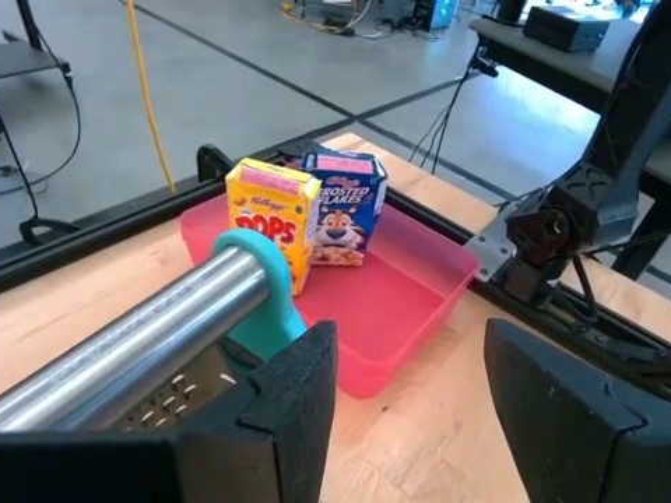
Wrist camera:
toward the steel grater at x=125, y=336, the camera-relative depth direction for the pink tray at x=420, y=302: closer
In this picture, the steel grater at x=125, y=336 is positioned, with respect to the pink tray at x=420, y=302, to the left.
